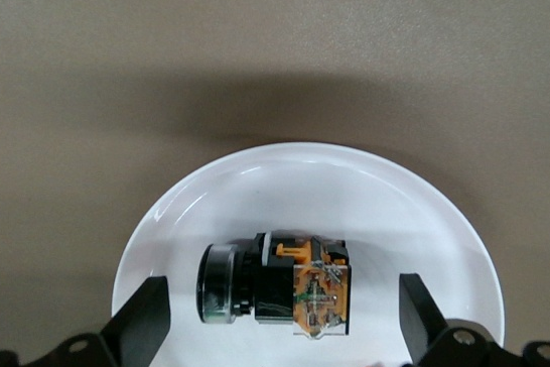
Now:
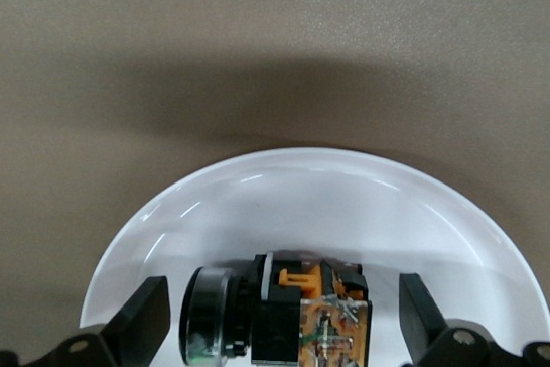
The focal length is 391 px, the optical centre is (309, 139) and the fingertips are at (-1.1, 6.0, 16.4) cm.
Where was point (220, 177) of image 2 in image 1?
[225, 169]
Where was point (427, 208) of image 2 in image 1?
[400, 193]
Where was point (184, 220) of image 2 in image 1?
[197, 206]
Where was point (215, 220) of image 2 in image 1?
[222, 205]
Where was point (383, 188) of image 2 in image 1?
[363, 176]
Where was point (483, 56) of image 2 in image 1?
[438, 67]
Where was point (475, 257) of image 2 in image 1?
[439, 234]
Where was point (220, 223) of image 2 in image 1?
[226, 207]
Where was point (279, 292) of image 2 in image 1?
[276, 260]
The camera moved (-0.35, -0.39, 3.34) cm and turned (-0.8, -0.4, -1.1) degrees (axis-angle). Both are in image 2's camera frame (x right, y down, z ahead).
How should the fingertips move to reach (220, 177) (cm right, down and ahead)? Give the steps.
Same point in image 1: (225, 169)
Lens distortion: small
Without the rotation = (225, 169) rotated by (0.8, 0.4, 1.1) degrees = (227, 162)
Shift in y = 162 - 177 = -15 px
Pixels from centre = 162 - 139 = 23 px
Depth = (focal length × move down - pixels from centre × move ahead) / shift = (391 × (-0.39) - 23 × 3.34) / (-15) = (-152.49 - 76.82) / (-15) = -229.31 / (-15) = 15.3 cm
Right of the camera = (x - centre x) × depth / focal length = (220 - 309) × 15.3 / 391 = -3.5 cm
Down from the camera = (y - centre y) × depth / focal length = (177 - 139) × 15.3 / 391 = 1.5 cm
From the fingertips = (right, down, depth) - fingertips = (-3.5, 1.5, 15.3) - (-1.1, 6.0, 16.4) = (-2.4, -4.5, -1.1) cm
Is that point where the fingertips would close? no
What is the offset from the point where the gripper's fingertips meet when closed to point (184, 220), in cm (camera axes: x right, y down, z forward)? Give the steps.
Same point in image 1: (197, 206)
Lens distortion: small
Without the rotation = (197, 206) rotated by (0.8, 0.4, 1.1) degrees = (199, 198)
Shift in y = 198 - 220 = -22 px
Pixels from centre = 198 - 139 = 59 px
Depth = (focal length × move down - pixels from centre × move ahead) / shift = (391 × (-0.39) - 59 × 3.34) / (-22) = (-152.49 - 197.06) / (-22) = -349.55 / (-22) = 15.9 cm
Right of the camera = (x - centre x) × depth / focal length = (184 - 309) × 15.9 / 391 = -5.1 cm
Down from the camera = (y - centre y) × depth / focal length = (220 - 139) × 15.9 / 391 = 3.3 cm
From the fingertips = (right, down, depth) - fingertips = (-5.1, 3.3, 15.9) - (-1.1, 6.0, 16.4) = (-4.0, -2.7, -0.5) cm
Is that point where the fingertips would close? no
